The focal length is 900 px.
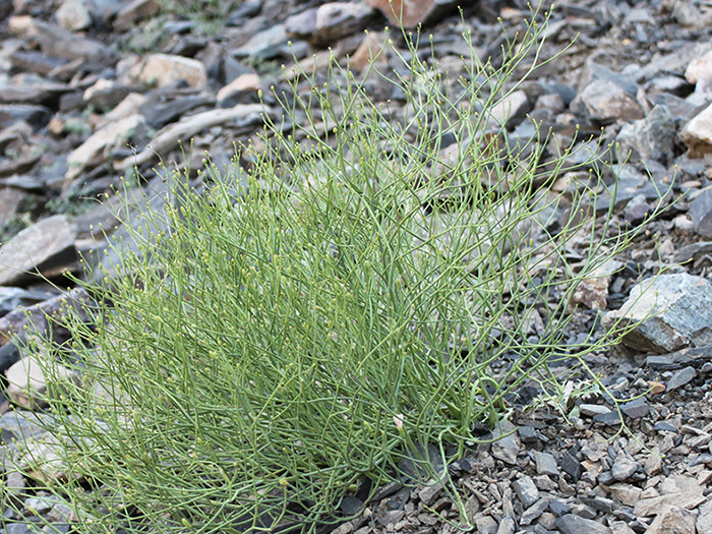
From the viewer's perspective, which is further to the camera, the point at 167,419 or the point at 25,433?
the point at 25,433

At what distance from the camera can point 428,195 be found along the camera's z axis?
8.41 ft

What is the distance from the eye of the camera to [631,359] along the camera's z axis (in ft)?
9.80

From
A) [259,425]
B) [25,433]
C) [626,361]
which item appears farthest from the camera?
[25,433]

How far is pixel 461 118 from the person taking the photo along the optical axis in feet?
9.06

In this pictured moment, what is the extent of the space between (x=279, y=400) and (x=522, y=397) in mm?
843

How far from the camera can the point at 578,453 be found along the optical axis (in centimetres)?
264

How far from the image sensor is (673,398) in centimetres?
276

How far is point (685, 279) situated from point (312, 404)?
1365 mm

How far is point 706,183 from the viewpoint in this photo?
3.69m

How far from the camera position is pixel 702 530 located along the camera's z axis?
7.34ft

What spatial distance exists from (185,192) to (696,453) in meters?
1.74

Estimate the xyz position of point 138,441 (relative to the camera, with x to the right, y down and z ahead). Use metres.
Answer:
(-0.58, 0.47, 2.37)

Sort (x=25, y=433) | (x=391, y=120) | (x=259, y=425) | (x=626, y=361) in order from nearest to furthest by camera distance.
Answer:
(x=259, y=425) → (x=626, y=361) → (x=25, y=433) → (x=391, y=120)

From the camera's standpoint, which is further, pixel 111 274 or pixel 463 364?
pixel 111 274

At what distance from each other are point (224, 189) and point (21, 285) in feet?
7.52

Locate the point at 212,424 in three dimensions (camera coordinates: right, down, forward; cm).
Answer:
(-41, 44, 251)

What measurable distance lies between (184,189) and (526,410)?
129cm

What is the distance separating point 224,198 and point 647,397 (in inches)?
55.9

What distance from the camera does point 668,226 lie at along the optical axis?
3558 millimetres

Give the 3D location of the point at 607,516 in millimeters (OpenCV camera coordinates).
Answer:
(683, 678, 2440)

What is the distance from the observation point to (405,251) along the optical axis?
258 cm

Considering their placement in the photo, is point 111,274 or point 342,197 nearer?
point 342,197
